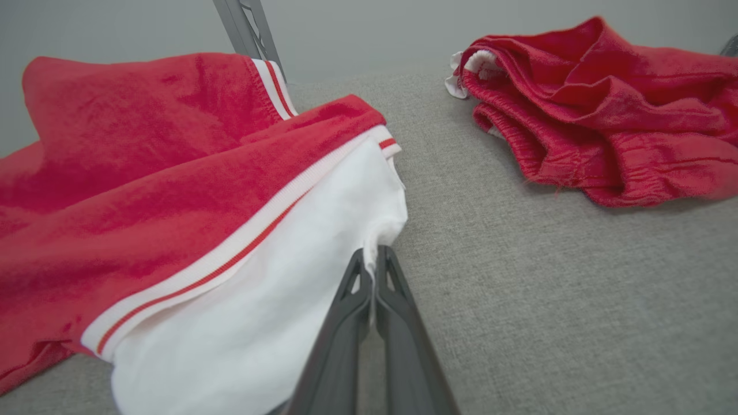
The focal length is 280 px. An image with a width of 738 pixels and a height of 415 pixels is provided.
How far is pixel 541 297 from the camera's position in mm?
112

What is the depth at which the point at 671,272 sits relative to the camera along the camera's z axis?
0.376 ft

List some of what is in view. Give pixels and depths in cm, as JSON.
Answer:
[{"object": "garment", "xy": [173, 190], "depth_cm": 13.1}]

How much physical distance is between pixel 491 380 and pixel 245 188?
130 millimetres

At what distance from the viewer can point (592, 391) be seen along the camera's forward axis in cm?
9.3

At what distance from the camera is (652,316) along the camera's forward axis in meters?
0.105

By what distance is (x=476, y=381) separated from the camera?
0.097 meters

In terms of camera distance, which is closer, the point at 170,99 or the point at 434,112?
the point at 170,99

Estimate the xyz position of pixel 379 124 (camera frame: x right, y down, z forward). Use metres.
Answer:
(0.006, -0.055, 0.147)

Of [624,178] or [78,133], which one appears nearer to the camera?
[624,178]

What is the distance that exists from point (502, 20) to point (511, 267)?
566 millimetres

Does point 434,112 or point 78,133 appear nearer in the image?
point 78,133

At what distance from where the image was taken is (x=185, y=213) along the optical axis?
0.439 feet

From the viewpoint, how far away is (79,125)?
14.2 centimetres

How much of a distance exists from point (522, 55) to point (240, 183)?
0.505ft

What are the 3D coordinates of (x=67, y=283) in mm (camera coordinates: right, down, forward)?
(-126, 22, 114)

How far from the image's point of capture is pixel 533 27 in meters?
0.507

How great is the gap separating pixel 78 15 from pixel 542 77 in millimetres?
637
